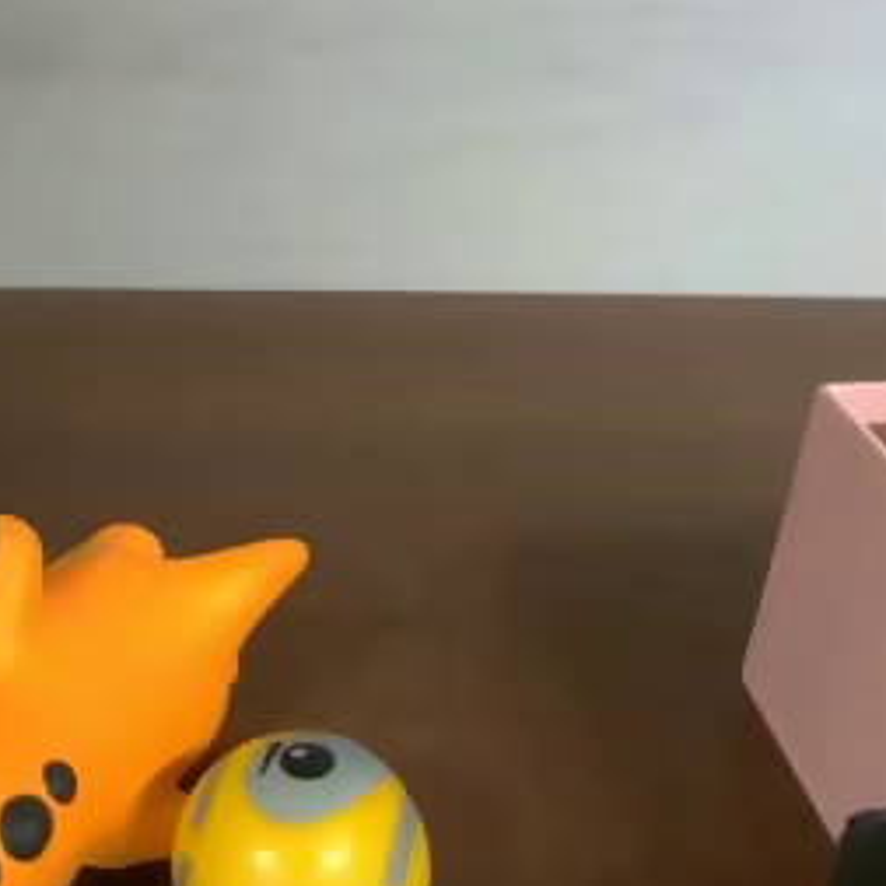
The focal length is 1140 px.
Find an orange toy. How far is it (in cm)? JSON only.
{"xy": [8, 789], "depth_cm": 24.9}
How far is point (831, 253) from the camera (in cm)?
59.8
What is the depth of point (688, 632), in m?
0.374
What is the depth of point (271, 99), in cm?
56.8
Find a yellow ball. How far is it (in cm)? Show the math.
Pixel: (299, 859)
Opposite edges: (173, 864), (428, 864)
Apparent span = 428 - 173 = 255 px
Actual span ≈ 5.6 cm
Depth = focal length × actual span / apparent span = 1140 × 5.6 / 255 = 25.0 cm
